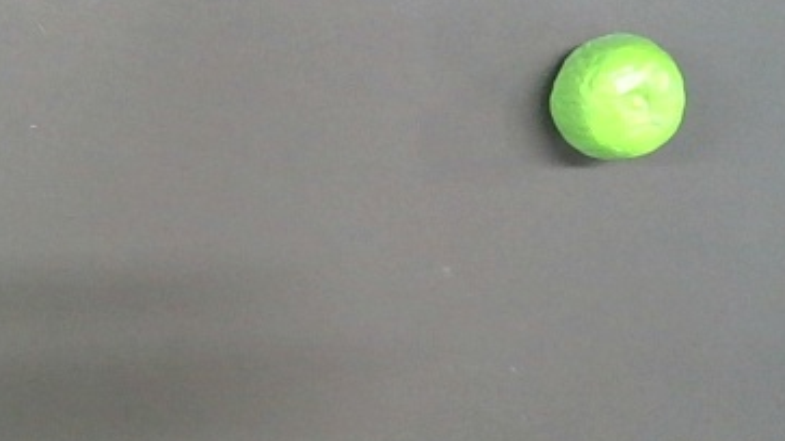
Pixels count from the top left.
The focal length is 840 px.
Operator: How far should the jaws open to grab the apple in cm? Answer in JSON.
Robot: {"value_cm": 7.7}
